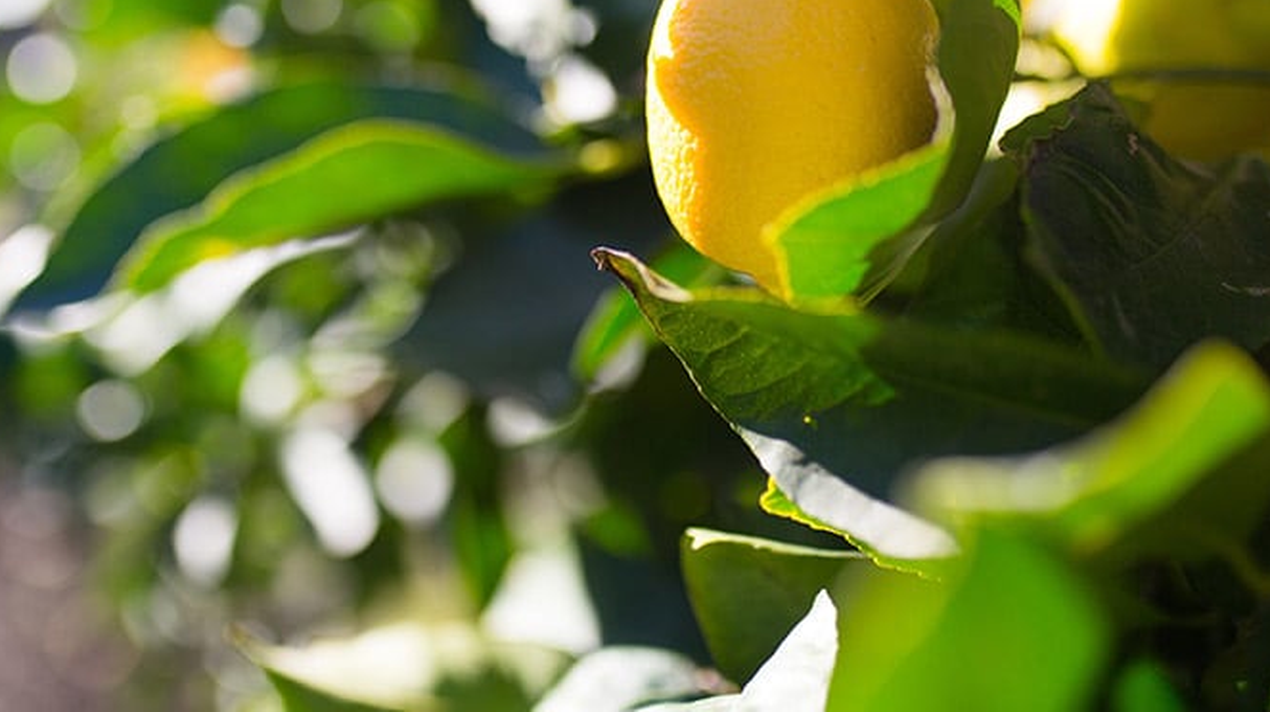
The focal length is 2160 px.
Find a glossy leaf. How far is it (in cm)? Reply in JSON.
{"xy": [868, 397], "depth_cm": 38.3}
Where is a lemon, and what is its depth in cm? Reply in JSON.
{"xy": [780, 71], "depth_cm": 42.1}
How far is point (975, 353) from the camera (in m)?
0.371
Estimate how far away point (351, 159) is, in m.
0.617
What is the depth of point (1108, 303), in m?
0.389
